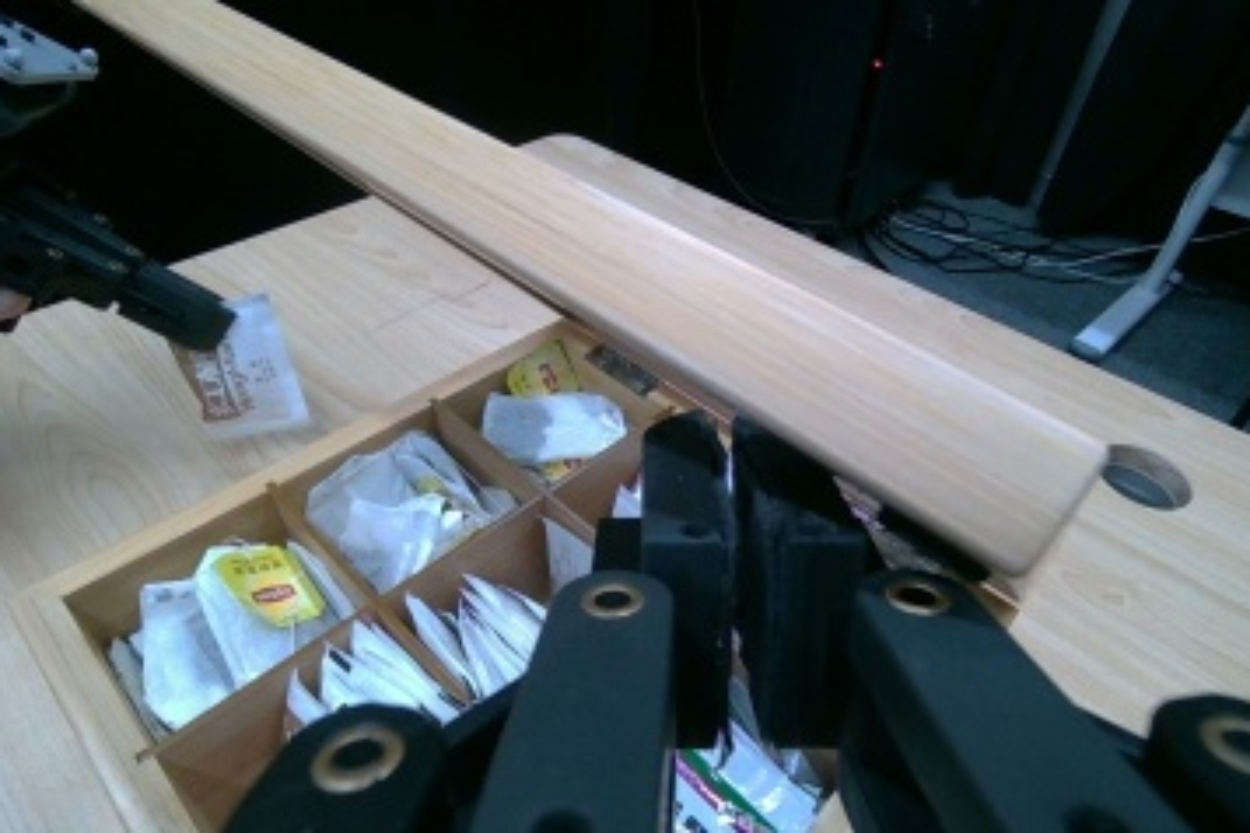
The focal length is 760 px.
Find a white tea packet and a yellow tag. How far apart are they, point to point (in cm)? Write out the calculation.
White tea packet: at (243, 376), depth ≈ 35.4 cm
Yellow tag: at (257, 568), depth ≈ 25.6 cm
Offset across the image ≈ 9.2 cm
Depth offset = 35.4 − 25.6 = 9.8 cm
Total distance = √(offset across the image² + depth offset²) = √(9.2² + 9.8²) = 13.4 cm
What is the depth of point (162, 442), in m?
0.384
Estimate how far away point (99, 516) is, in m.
0.346
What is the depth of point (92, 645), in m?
0.227
